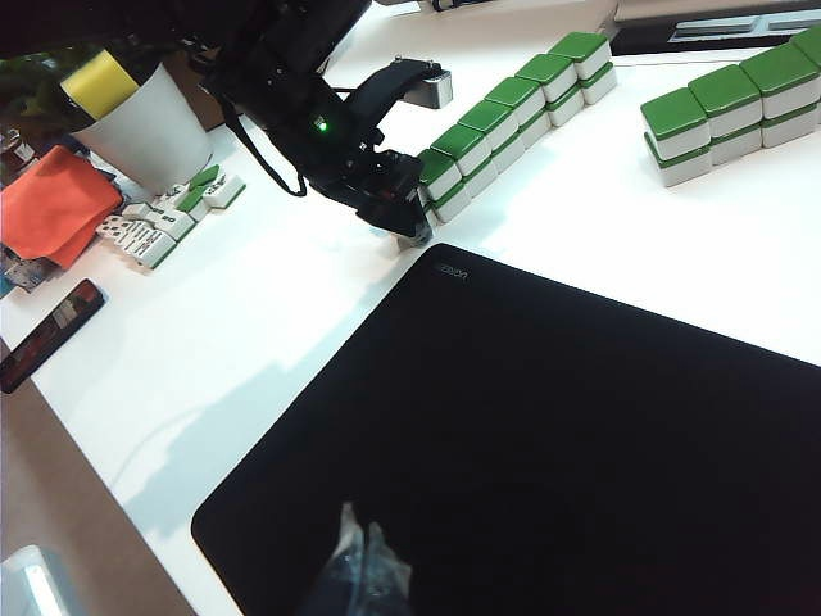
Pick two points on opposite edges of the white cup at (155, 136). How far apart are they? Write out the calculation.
Physical size: about 12.8 cm
Edges: (117, 167), (190, 109)
Apparent size = sqrt((190 - 117)^2 + (167 - 109)^2) = 93 px
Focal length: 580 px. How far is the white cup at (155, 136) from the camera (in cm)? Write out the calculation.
Distance = focal length * physical size / apparent size = 580 * 12.8 / 93 = 79.8 cm
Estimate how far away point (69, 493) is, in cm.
153.7
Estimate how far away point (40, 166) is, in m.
0.831
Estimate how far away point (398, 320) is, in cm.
44.9
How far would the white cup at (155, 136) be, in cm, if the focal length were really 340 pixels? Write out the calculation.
Distance = focal length * physical size / apparent size = 340 * 12.8 / 93 = 46.8 cm
